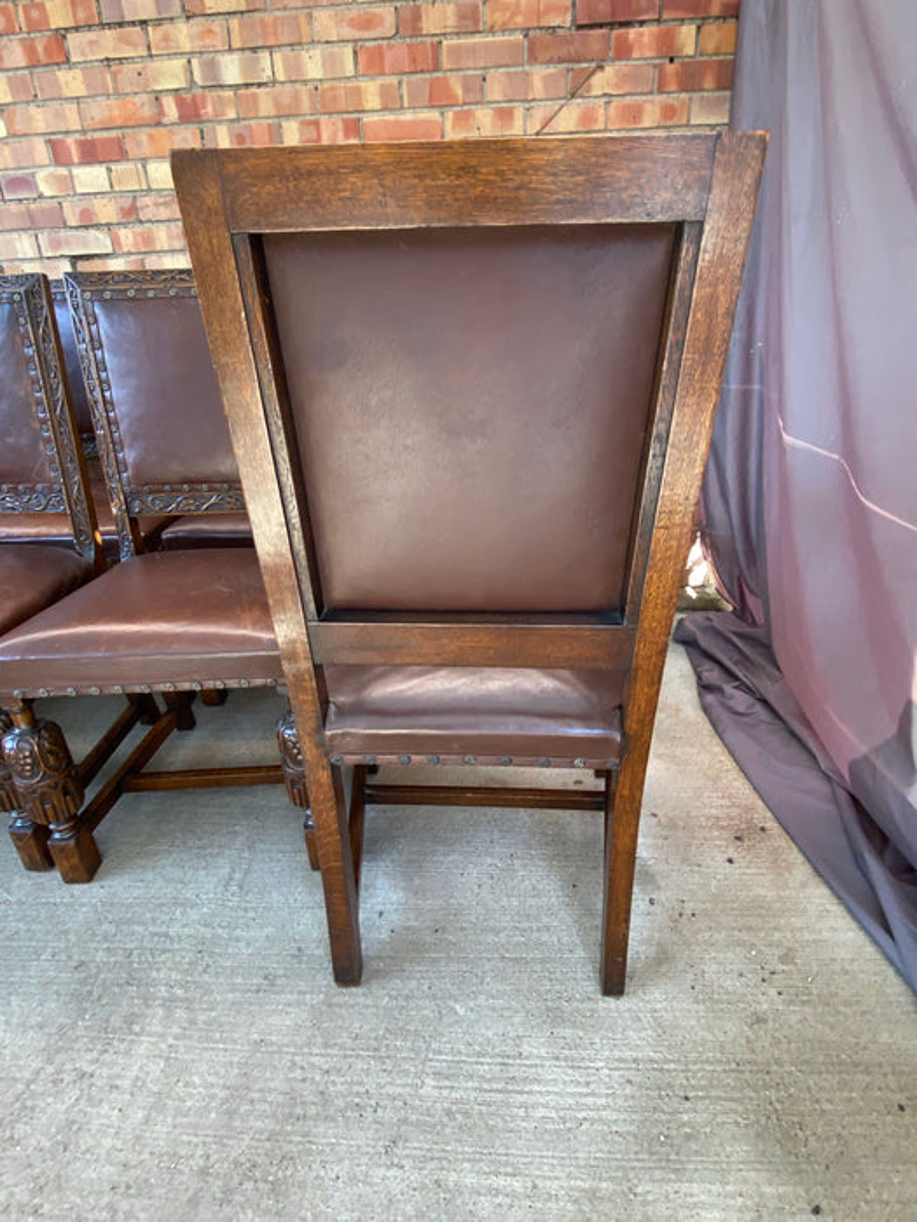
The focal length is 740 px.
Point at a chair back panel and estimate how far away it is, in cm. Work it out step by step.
Location: (472, 407)
Endpoints: (465, 610), (479, 229)
Apparent span = sqrt((479 - 465)^2 + (610 - 229)^2) = 381 px
True span: about 42.5 cm
Distance from the camera = focal length * true span / apparent span = 740 * 42.5 / 381 = 82.5 cm
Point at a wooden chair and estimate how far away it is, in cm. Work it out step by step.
Location: (474, 447)
Endpoints: (355, 978), (474, 147)
Apparent span = sqrt((474 - 355)^2 + (978 - 147)^2) = 839 px
True span: about 94.6 cm
Distance from the camera = focal length * true span / apparent span = 740 * 94.6 / 839 = 83.4 cm
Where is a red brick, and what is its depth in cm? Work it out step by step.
Location: (568, 46)
Endpoints: (530, 49), (608, 42)
Apparent span = sqrt((608 - 530)^2 + (49 - 42)^2) = 78 px
True span: about 22.2 cm
Distance from the camera = focal length * true span / apparent span = 740 * 22.2 / 78 = 210.6 cm
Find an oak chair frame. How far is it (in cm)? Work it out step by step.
Location: (669, 447)
Endpoints: (355, 978), (488, 140)
Apparent span = sqrt((488 - 355)^2 + (978 - 140)^2) = 848 px
True span: about 89.3 cm
Distance from the camera = focal length * true span / apparent span = 740 * 89.3 / 848 = 77.9 cm
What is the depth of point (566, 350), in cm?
78.7
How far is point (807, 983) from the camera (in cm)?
119.8
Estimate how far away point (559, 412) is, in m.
0.820
